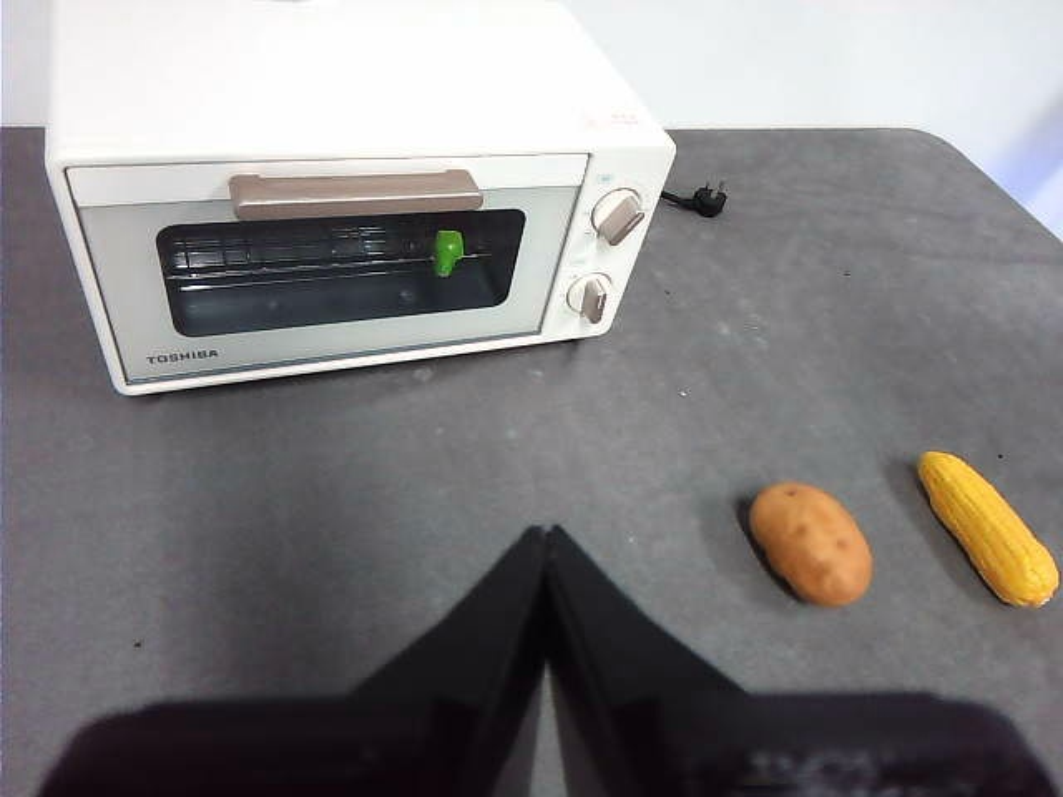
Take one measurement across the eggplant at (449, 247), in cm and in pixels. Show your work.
Real span: about 3.2 cm
Edges: (449, 229), (449, 274)
Apparent span = 274 - 229 = 45 px
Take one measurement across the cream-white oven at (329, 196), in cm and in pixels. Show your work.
Real span: about 35.1 cm
Edges: (57, 196), (656, 196)
Apparent span = 656 - 57 = 599 px
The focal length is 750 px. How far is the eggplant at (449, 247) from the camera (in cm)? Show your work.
Depth = focal length * real span / apparent span = 750 * 3.2 / 45 = 53.3 cm
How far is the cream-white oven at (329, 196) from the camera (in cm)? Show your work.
Depth = focal length * real span / apparent span = 750 * 35.1 / 599 = 43.9 cm
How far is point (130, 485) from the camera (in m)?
0.480
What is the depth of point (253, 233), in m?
0.436
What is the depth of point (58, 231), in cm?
61.1
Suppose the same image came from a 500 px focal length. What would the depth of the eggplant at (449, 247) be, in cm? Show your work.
Depth = focal length * real span / apparent span = 500 * 3.2 / 45 = 35.6 cm
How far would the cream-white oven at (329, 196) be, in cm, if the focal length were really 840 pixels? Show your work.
Depth = focal length * real span / apparent span = 840 * 35.1 / 599 = 49.2 cm
